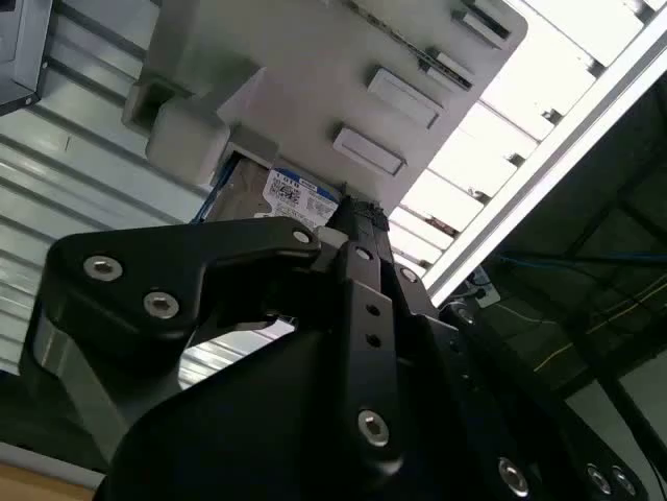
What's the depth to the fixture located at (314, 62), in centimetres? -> 28.6
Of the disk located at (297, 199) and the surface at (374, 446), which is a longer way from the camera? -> disk located at (297, 199)
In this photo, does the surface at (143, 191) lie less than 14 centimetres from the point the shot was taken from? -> No.
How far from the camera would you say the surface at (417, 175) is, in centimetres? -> 33.1
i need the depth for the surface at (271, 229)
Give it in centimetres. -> 10.9
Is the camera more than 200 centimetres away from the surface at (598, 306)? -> No.
